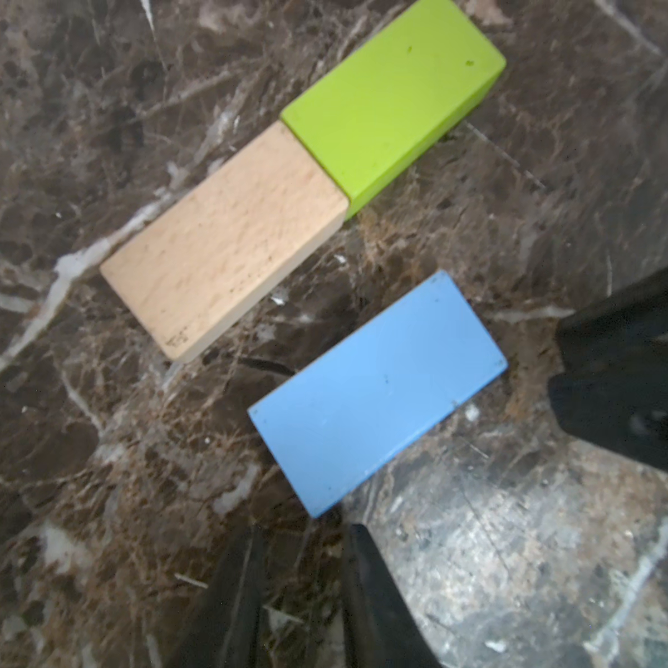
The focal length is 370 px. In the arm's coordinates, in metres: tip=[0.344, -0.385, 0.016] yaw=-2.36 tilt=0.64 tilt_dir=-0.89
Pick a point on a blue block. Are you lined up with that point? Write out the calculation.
Blue block: at (362, 402)
Going straight down, the gripper lands at: (299, 538)
Offset right in the image: about 0.014 m
Offset up in the image: about 0.034 m
Image right, in the arm's axes = (cos(yaw), sin(yaw)) = (cos(-2.36), sin(-2.36)) = (-0.710, -0.704)
Image up, in the arm's axes = (-sin(yaw), cos(yaw)) = (0.704, -0.710)
Move = offset right * image right + offset up * image up = 0.014 * (-0.710, -0.704) + 0.034 * (0.704, -0.710) = (0.014, -0.034) m
Target = tip + move = (0.344, -0.385) + (0.014, -0.034) = (0.358, -0.419) m
Length of the move = sqrt(0.014^2 + (-0.034)^2) = 0.037 m
Lined up (within 0.02 m)? 0.037 >= 0.02, so no
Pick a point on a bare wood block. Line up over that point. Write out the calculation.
Bare wood block: at (225, 244)
Going straight down, the gripper lands at: (299, 538)
Offset right in the image: about -0.020 m
Offset up in the image: about 0.071 m
Image right, in the arm's axes = (cos(yaw), sin(yaw)) = (cos(-2.36), sin(-2.36)) = (-0.710, -0.704)
Image up, in the arm's axes = (-sin(yaw), cos(yaw)) = (0.704, -0.710)
Move = offset right * image right + offset up * image up = -0.020 * (-0.710, -0.704) + 0.071 * (0.704, -0.710) = (0.064, -0.036) m
Target = tip + move = (0.344, -0.385) + (0.064, -0.036) = (0.408, -0.421) m
Length of the move = sqrt(0.064^2 + (-0.036)^2) = 0.073 m
Lined up before moving (within 0.02 m)? 0.073 >= 0.02, so no
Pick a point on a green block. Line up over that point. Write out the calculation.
Green block: at (414, 79)
Going straight down, the gripper lands at: (299, 538)
Offset right in the image: about 0.031 m
Offset up in the image: about 0.115 m
Image right, in the arm's axes = (cos(yaw), sin(yaw)) = (cos(-2.36), sin(-2.36)) = (-0.710, -0.704)
Image up, in the arm's axes = (-sin(yaw), cos(yaw)) = (0.704, -0.710)
Move = offset right * image right + offset up * image up = 0.031 * (-0.710, -0.704) + 0.115 * (0.704, -0.710) = (0.059, -0.103) m
Target = tip + move = (0.344, -0.385) + (0.059, -0.103) = (0.403, -0.488) m
Length of the move = sqrt(0.059^2 + (-0.103)^2) = 0.119 m
Lined up before moving (within 0.02 m)? 0.119 >= 0.02, so no
